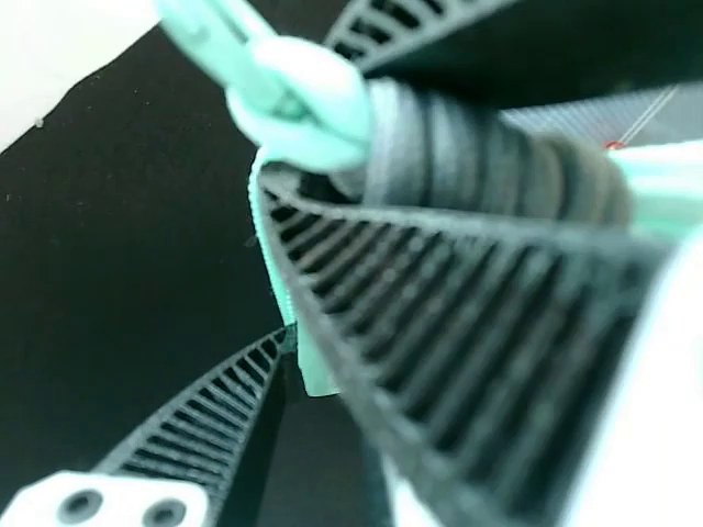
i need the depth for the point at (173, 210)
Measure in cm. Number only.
36.2

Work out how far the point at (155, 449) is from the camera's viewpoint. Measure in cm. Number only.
8.8

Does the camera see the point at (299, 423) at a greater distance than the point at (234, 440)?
Yes.

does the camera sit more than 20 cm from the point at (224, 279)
Yes.

